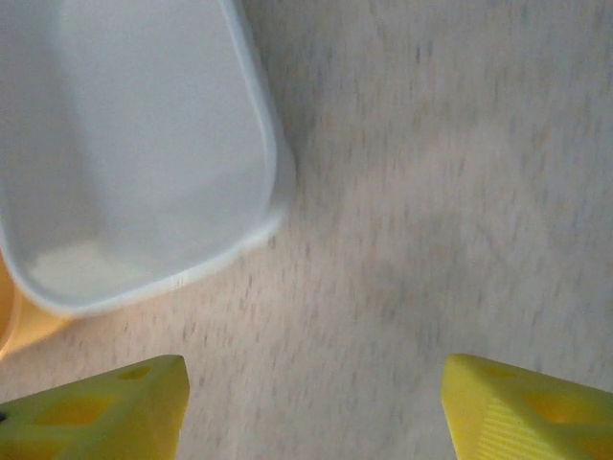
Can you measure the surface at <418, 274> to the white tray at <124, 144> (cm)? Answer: 20.7 cm
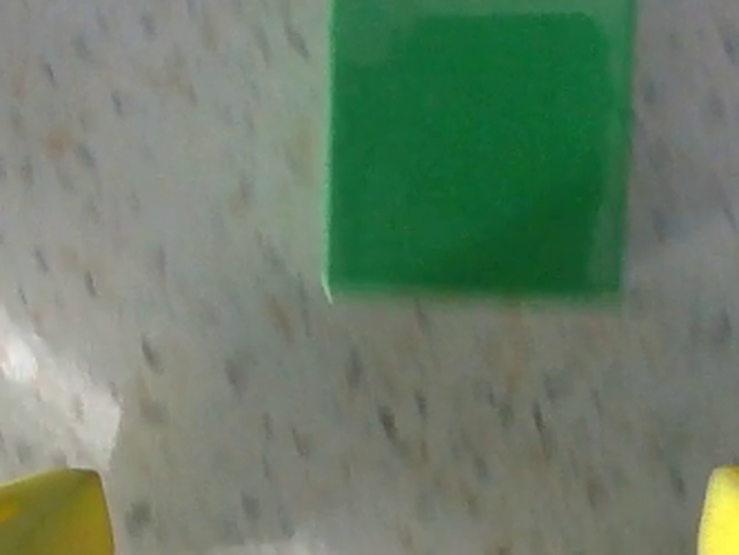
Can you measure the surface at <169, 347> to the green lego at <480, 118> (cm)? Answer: 5.1 cm
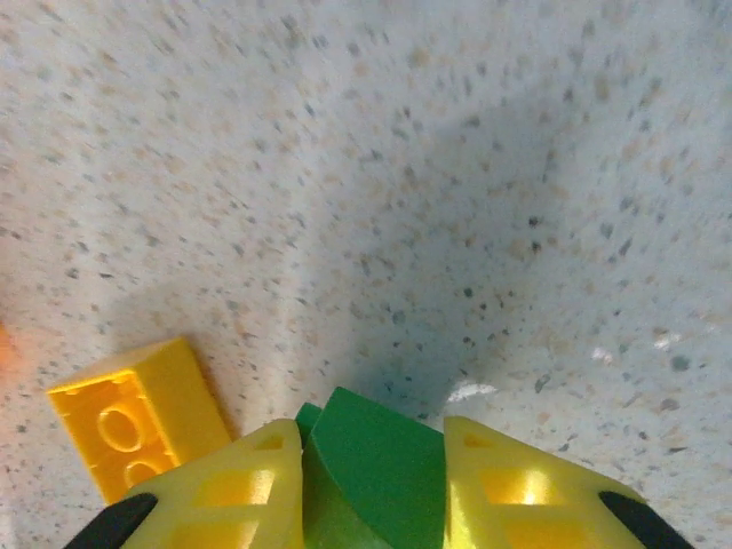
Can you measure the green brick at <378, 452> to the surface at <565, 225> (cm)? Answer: 6.0 cm
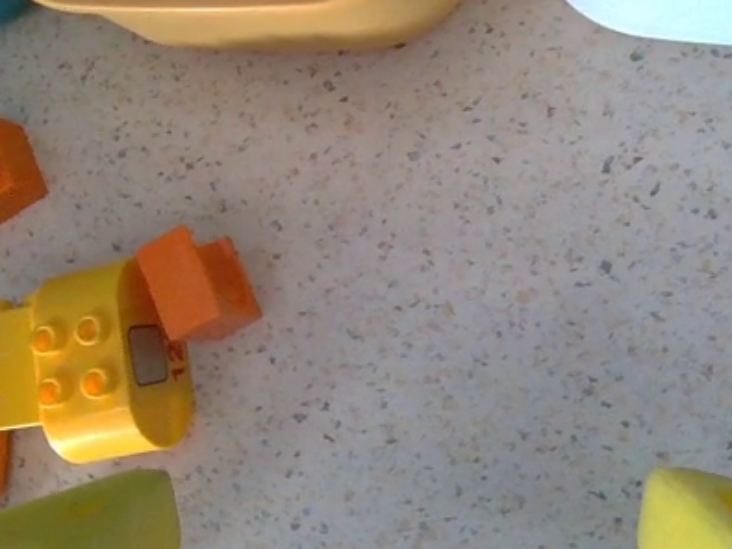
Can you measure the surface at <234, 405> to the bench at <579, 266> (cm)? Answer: 12.4 cm
